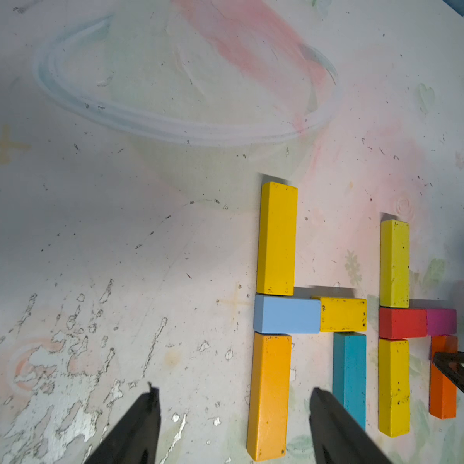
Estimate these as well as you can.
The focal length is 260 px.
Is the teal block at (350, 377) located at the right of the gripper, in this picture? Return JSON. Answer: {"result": true}
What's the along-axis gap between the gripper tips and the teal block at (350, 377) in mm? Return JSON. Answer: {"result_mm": 105}
